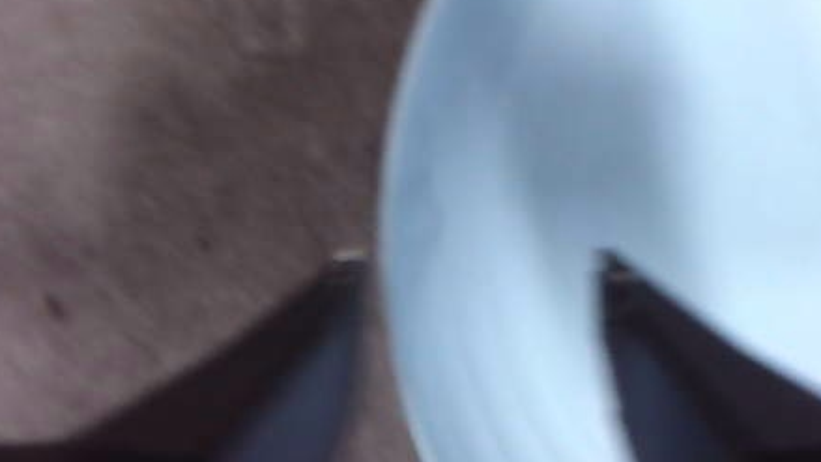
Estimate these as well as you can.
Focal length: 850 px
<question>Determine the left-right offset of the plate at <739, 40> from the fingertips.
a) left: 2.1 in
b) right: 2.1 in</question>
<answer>b</answer>
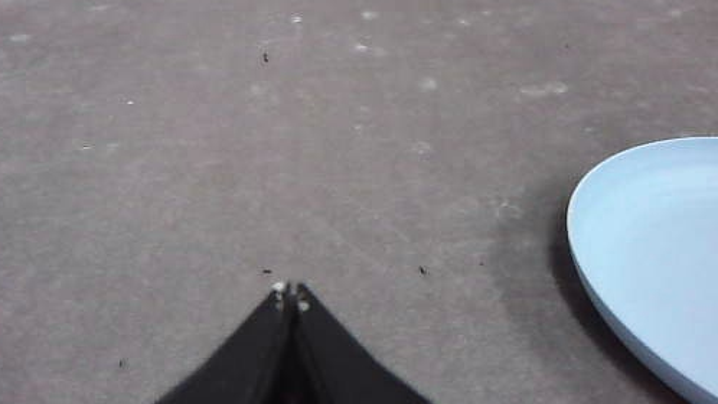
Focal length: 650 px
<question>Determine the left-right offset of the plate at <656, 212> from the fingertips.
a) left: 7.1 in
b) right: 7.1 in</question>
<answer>b</answer>
